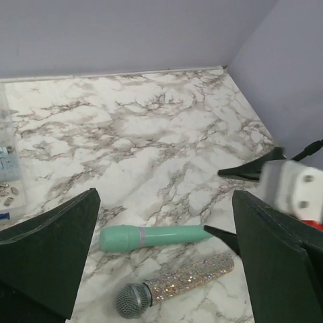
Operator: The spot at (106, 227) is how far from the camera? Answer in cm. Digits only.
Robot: 44.4
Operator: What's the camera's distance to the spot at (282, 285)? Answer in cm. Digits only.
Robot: 8.0
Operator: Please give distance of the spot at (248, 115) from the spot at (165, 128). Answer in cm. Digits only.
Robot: 32.4
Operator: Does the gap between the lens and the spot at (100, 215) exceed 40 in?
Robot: nope
